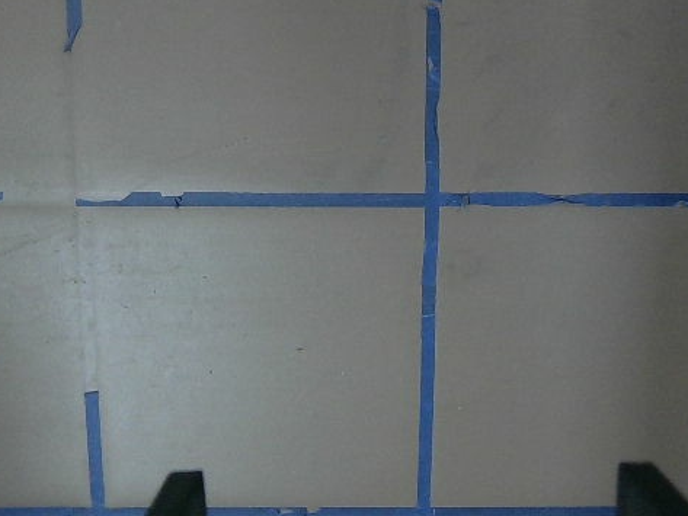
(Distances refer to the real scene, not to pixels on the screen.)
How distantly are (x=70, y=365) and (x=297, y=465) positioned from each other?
184 millimetres

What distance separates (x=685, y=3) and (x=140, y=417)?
48.8cm

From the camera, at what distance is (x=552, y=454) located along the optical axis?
0.514m

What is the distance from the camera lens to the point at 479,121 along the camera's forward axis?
18.46 inches

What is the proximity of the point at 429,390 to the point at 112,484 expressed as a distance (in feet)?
0.821

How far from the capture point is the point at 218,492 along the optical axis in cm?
52.1

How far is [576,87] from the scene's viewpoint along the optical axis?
0.464m

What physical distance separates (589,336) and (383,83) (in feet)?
0.781

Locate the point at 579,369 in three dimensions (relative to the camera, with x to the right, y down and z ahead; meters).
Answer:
(0.175, 0.083, 0.502)

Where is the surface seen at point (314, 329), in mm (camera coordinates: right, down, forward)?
(-21, 52, 497)

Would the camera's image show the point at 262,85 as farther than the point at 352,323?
No

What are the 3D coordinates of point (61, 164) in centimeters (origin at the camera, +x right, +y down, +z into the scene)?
(-19.8, -6.5, 47.6)

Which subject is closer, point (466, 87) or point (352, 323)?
point (466, 87)

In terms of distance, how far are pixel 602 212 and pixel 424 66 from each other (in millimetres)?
165

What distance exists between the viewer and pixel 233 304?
494 mm

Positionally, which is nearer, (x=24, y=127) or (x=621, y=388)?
(x=24, y=127)

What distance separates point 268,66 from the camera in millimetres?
463

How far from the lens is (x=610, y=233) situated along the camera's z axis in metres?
0.483

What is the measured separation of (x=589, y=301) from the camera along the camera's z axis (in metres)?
0.492

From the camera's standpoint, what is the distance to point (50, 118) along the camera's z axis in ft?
1.543

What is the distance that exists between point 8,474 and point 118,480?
0.083 meters
